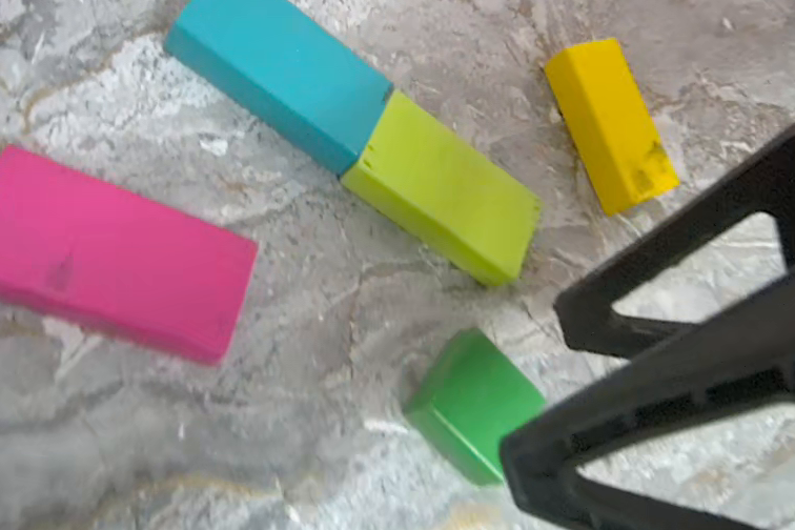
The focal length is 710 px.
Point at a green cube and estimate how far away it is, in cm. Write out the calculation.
Location: (476, 398)
Edge pixels: (439, 450), (516, 368)
Apparent size = √((516 − 439)² + (450 − 368)²) = 112 px
Physical size ≈ 3.0 cm
Distance = focal length × physical size / apparent size = 710 × 3.0 / 112 = 19.0 cm
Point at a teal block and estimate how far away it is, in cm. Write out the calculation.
Location: (245, 38)
Edge pixels: (250, 111), (316, 23)
Apparent size = √((316 − 250)² + (111 − 23)²) = 110 px
Physical size ≈ 3.1 cm
Distance = focal length × physical size / apparent size = 710 × 3.1 / 110 = 20.0 cm
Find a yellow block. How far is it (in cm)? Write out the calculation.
Location: (616, 139)
Edge pixels: (575, 45), (644, 201)
Apparent size = √((644 − 575)² + (201 − 45)²) = 171 px
Physical size ≈ 5.9 cm
Distance = focal length × physical size / apparent size = 710 × 5.9 / 171 = 24.5 cm
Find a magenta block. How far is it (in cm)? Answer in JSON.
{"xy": [69, 248], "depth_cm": 15.6}
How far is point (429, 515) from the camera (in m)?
0.193
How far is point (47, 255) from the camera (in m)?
0.153
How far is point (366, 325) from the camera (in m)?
0.201
